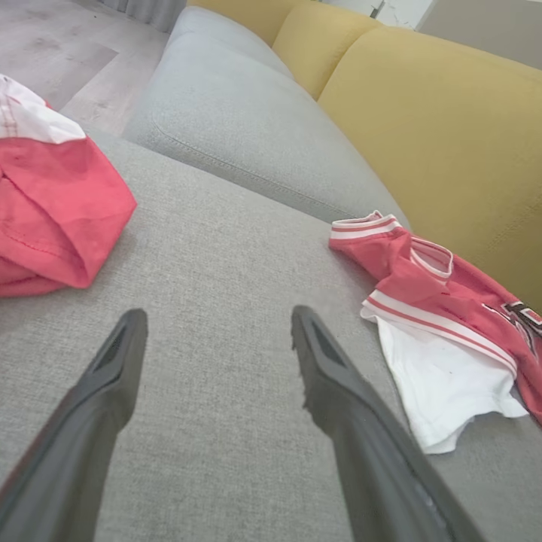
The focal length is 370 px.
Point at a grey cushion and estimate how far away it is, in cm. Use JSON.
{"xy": [228, 117], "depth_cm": 61.7}
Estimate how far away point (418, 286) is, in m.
0.266
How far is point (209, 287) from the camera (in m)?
0.237
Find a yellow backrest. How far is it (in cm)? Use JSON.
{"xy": [536, 175], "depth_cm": 56.6}
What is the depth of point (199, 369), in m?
0.189
